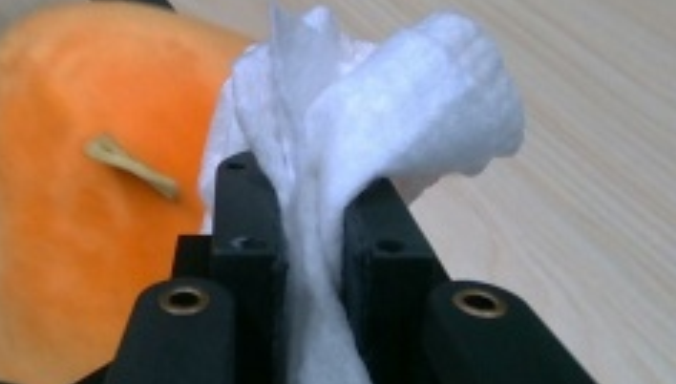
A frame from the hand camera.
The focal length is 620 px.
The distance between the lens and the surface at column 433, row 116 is 0.101 m.
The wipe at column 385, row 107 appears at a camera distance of 0.099 m.
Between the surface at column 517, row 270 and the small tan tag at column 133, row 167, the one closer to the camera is the small tan tag at column 133, row 167.
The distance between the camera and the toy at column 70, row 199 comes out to 0.109 m.
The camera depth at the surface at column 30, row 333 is 0.108 m.
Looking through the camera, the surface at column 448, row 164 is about 0.110 m away.
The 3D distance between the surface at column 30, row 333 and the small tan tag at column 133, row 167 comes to 0.037 m.
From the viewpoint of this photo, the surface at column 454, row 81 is 0.105 m away.
